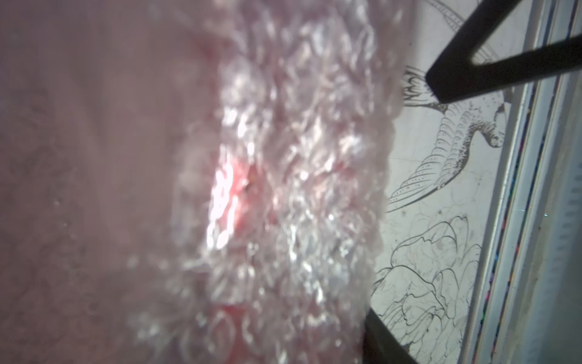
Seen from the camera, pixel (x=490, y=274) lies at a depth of 0.18 m.
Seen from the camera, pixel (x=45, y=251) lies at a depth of 0.08 m.
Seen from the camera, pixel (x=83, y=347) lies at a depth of 0.09 m.
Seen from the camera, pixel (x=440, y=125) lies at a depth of 0.13 m.
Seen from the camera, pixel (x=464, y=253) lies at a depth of 0.16 m.
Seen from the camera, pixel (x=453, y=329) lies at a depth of 0.17 m.
